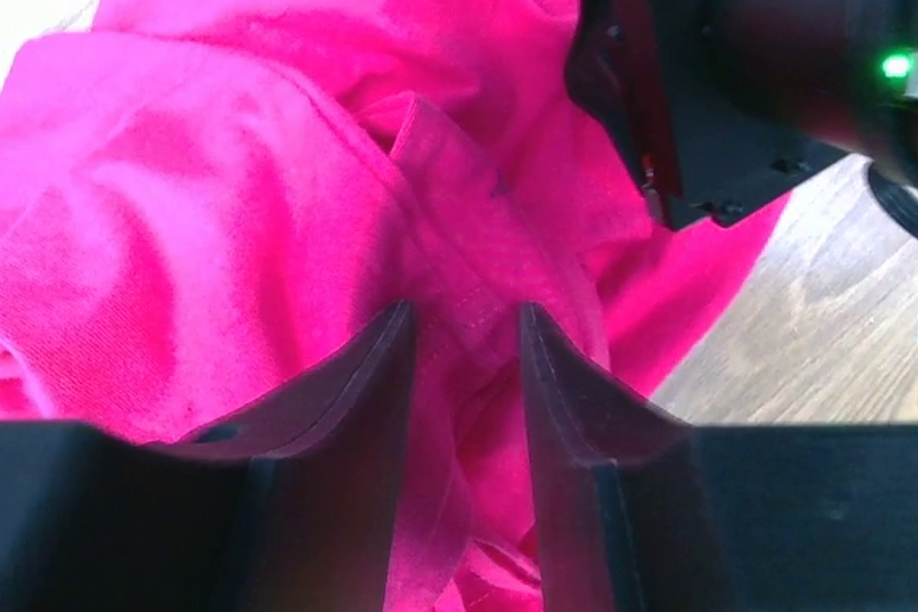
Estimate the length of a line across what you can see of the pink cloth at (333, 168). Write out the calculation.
Physical span ≈ 23.8 cm
Opposite edges: (54, 35), (694, 342)
Span in pixels = √((694 - 54)² + (342 - 35)²) = 710 px
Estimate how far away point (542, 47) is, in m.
0.212
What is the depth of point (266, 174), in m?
0.152
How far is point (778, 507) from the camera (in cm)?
3.1
